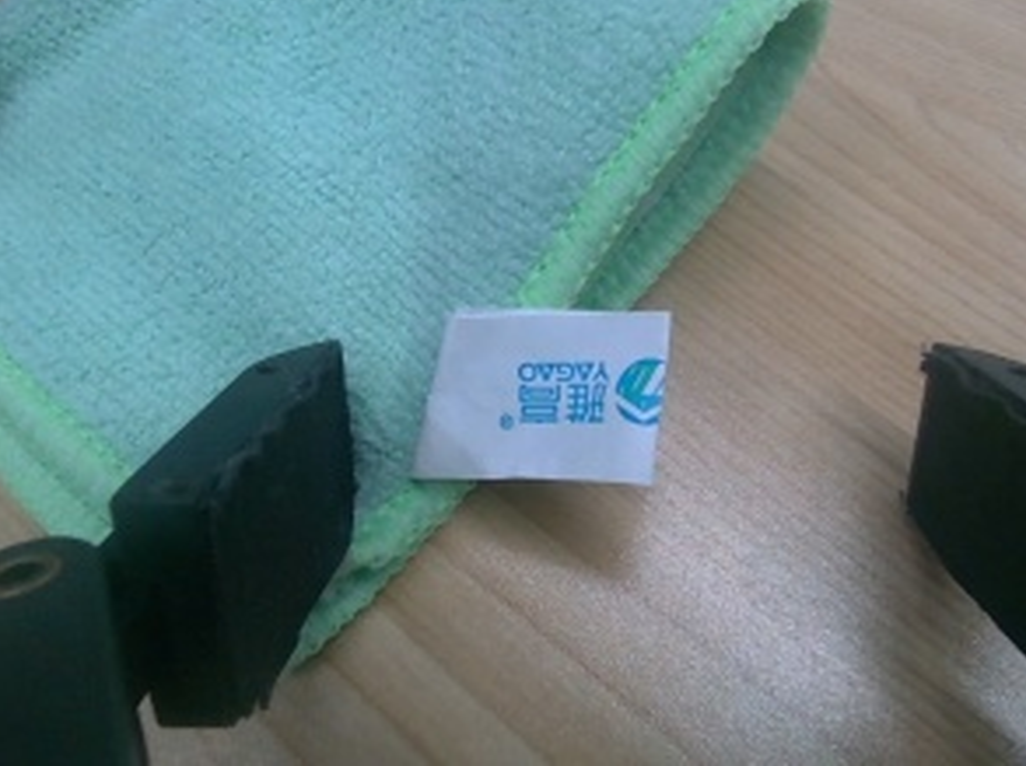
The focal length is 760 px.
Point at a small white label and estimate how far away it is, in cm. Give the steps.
Position in the image: (548, 376)
Edge pixels: (431, 391), (662, 399)
Apparent size = √((662 - 431)² + (399 - 391)²) = 231 px
Real size ≈ 2.7 cm
Distance = focal length × real size / apparent size = 760 × 2.7 / 231 = 8.9 cm
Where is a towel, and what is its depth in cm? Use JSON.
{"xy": [337, 131], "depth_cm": 10.1}
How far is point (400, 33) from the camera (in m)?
0.102
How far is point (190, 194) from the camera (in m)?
0.105
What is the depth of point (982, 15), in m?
0.149
